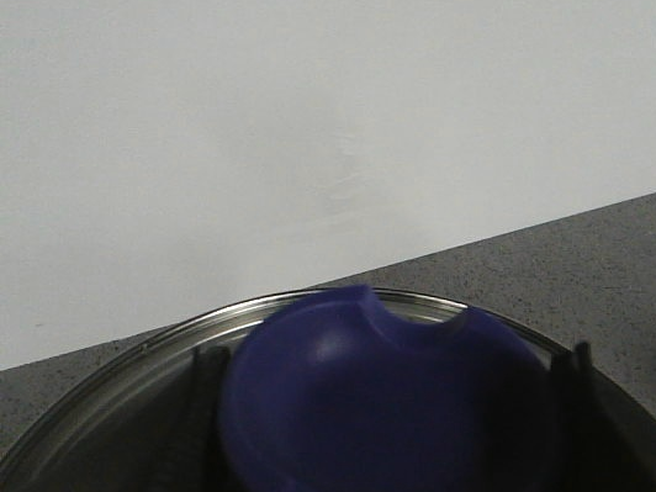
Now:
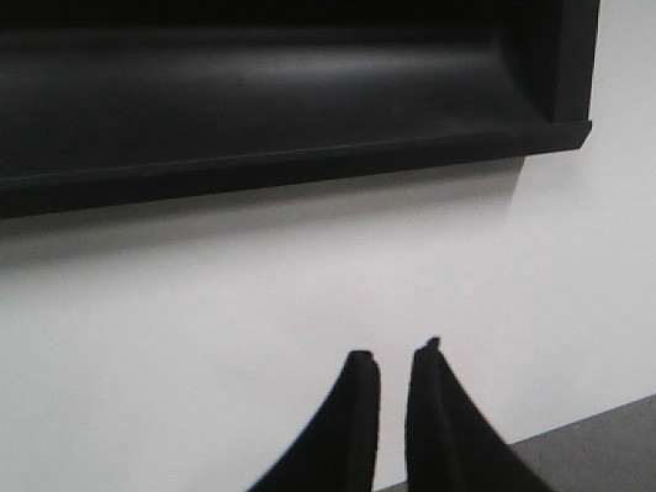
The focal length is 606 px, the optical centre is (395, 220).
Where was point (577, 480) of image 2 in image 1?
[526, 292]
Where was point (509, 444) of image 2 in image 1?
[450, 249]
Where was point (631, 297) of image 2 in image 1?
[625, 76]
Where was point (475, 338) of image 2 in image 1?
[416, 110]
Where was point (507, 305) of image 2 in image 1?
[465, 67]
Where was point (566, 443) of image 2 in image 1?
[517, 250]
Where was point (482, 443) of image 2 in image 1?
on the gripper
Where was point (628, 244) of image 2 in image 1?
out of view
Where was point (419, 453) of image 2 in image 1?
on the gripper
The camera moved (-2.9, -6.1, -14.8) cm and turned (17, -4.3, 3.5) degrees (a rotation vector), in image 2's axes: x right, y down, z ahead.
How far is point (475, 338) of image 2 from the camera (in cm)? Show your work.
Same point in image 1: (416, 110)
Lens distortion: small
Corrected for the turn = (416, 110) rotated by (-17, 4.3, -3.5) degrees = (460, 289)
Shift in y = 289 - 338 = -49 px
Pixels from centre = 289 - 220 = 69 px
Depth = (focal length * move down - pixels from centre * move ahead) / shift = (606 * (-6.1) - 69 * (-14.8)) / (-49) = (-3696.6 - (-1021.2)) / (-49) = -2675.4 / (-49) = 54.6 cm
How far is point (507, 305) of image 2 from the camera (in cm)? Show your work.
Same point in image 1: (465, 67)
Lens distortion: small
Corrected for the turn = (465, 67) rotated by (-17, 4.3, -3.5) degrees = (505, 244)
Shift in y = 244 - 305 = -61 px
Pixels from centre = 244 - 220 = 24 px
Depth = (focal length * move down - pixels from centre * move ahead) / shift = (606 * (-6.1) - 24 * (-14.8)) / (-61) = (-3696.6 - (-355.2)) / (-61) = -3341.4 / (-61) = 54.8 cm
